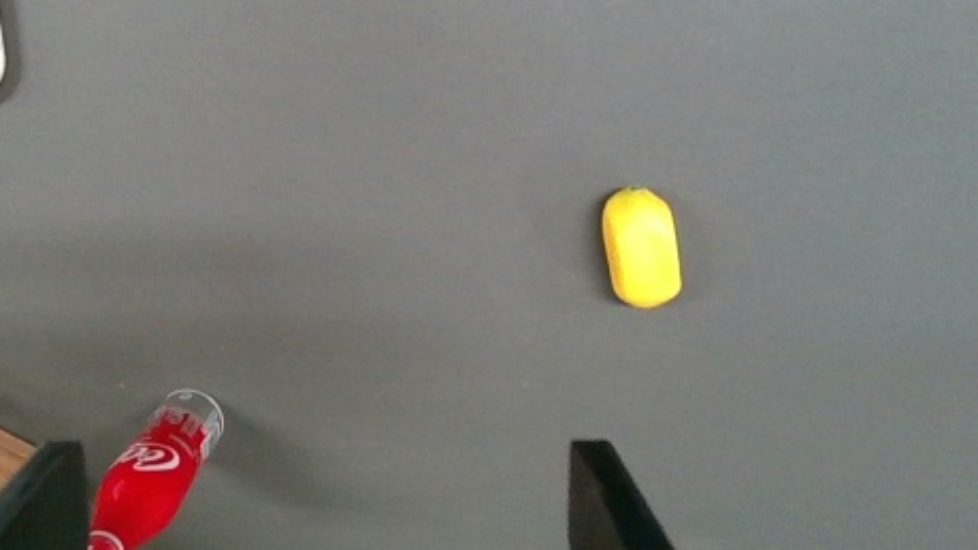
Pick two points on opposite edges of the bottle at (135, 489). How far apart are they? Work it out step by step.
Actual span ≈ 5.0 cm
Edge pixels: (106, 473), (175, 512)
Span in the image = sqrt((175 - 106)^2 + (512 - 473)^2) = 79 px
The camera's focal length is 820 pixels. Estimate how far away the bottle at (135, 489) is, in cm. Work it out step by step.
Distance = focal length * actual span / span in the image = 820 * 5.0 / 79 = 51.9 cm
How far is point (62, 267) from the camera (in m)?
0.617
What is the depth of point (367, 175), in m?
0.585
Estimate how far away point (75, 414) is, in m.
0.640
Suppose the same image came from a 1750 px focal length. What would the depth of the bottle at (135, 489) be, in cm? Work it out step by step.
Distance = focal length * actual span / span in the image = 1750 * 5.0 / 79 = 110.8 cm
